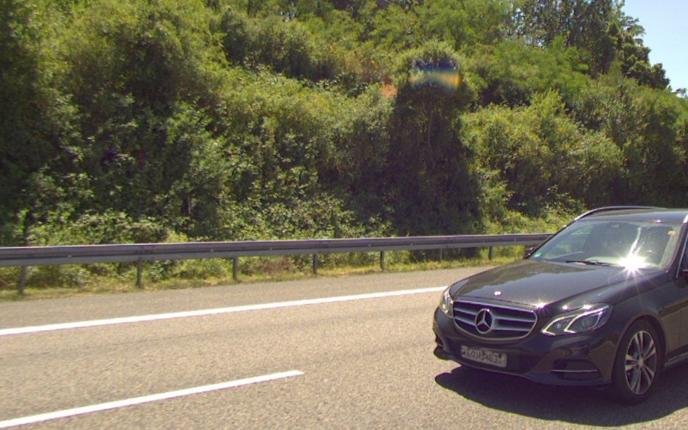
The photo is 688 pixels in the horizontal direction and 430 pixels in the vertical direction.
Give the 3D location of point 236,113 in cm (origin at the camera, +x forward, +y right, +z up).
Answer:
(2076, -313, 290)

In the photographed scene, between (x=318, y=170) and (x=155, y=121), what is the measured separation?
603 cm

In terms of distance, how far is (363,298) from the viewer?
36.5 feet

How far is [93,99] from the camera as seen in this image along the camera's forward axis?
17.8 m

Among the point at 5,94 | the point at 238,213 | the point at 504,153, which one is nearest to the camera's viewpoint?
the point at 5,94

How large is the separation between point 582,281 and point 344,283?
796cm

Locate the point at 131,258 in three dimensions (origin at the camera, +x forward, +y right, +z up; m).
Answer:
(12.92, -3.85, -0.77)

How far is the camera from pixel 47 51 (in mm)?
17723

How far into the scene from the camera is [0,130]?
1580cm

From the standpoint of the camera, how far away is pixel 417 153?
2414 centimetres

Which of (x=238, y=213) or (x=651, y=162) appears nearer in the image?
(x=238, y=213)

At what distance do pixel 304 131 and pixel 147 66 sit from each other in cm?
477

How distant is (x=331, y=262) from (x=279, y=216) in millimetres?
2001

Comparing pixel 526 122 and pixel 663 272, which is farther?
pixel 526 122

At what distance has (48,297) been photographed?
37.1 ft

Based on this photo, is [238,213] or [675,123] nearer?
[238,213]

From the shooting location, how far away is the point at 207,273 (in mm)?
15712

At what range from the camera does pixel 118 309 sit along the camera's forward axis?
10033 millimetres

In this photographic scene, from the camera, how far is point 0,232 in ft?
47.9

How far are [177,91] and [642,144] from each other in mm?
22197

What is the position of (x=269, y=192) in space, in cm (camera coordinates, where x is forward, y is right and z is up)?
(1952, -205, 60)

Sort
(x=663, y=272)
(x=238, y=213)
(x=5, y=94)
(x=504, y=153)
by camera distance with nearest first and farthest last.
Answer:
1. (x=663, y=272)
2. (x=5, y=94)
3. (x=238, y=213)
4. (x=504, y=153)

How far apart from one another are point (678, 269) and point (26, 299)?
962cm
